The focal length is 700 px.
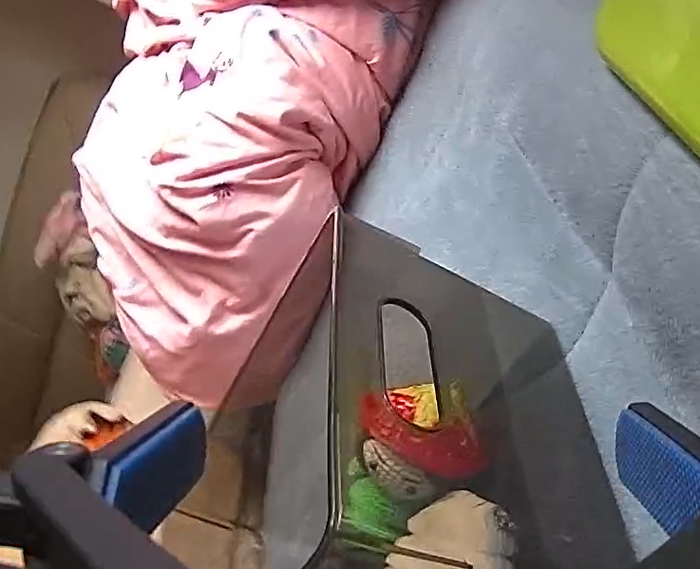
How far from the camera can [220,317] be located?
796 mm

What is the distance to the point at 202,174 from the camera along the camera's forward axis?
2.380 ft

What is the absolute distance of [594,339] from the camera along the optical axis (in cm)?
34.1

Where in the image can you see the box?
(501,364)

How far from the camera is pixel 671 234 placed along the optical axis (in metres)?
0.288

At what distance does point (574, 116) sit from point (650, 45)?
97mm

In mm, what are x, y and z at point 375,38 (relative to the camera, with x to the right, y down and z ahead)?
(28, -289, 806)

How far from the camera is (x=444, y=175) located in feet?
2.043

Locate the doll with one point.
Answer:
(406, 459)

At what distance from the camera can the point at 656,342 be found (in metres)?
0.291

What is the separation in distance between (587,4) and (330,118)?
15.44 inches

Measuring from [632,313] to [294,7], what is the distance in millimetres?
615

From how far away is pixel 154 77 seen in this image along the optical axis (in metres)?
0.889

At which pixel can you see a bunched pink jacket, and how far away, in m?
(292, 31), 0.774 m

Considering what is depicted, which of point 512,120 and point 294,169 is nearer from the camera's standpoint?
point 512,120

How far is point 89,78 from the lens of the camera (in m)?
1.987

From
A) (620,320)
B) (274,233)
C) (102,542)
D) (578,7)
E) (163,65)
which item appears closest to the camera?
(102,542)

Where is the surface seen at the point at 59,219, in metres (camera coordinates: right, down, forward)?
(-0.818, -0.172, 1.883)

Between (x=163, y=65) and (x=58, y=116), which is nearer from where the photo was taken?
(x=163, y=65)
